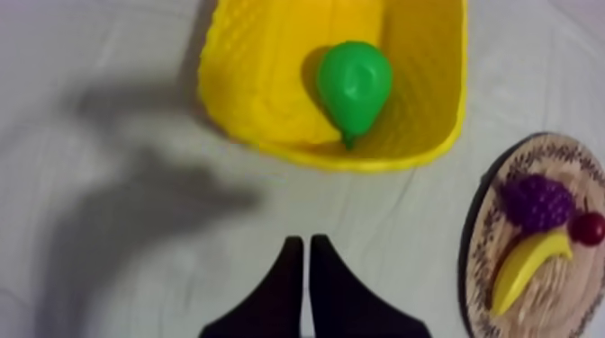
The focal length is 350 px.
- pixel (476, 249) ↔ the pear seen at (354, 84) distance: 22.3 centimetres
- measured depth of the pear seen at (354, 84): 29.8 centimetres
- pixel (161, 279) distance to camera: 30.8 centimetres
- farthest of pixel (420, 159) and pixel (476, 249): Pixel (476, 249)
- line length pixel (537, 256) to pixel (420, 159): 23.1 centimetres
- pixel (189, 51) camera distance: 33.0 centimetres
